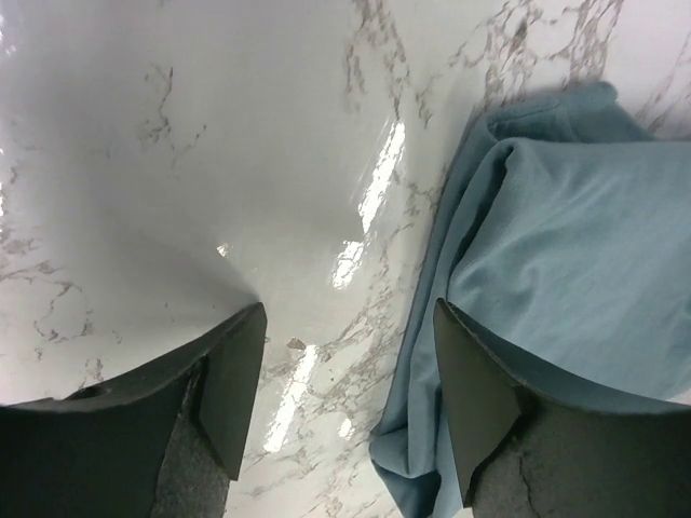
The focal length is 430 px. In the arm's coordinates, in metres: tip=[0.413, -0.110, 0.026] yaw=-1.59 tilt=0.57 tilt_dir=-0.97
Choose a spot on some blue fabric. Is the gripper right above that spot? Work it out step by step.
Blue fabric: pixel (559, 240)
Going straight down, the gripper lands at: (327, 289)
Error right in the image ≈ 0.084 m
Error up in the image ≈ 0.016 m
Image right, in the arm's axes = (cos(yaw), sin(yaw)) = (cos(-1.59), sin(-1.59)) = (-0.019, -1.000)
Image up, in the arm's axes = (-sin(yaw), cos(yaw)) = (1.000, -0.019)
Move = error right × image right + error up × image up = 0.084 × (-0.019, -1.000) + 0.016 × (1.000, -0.019) = (0.014, -0.084) m
New position = tip + move = (0.413, -0.110) + (0.014, -0.084) = (0.427, -0.194) m
Distance to move = √(0.014² + (-0.084)²) = 0.085 m
Lined up (within 0.02 m)? 0.085 ≥ 0.02, so no
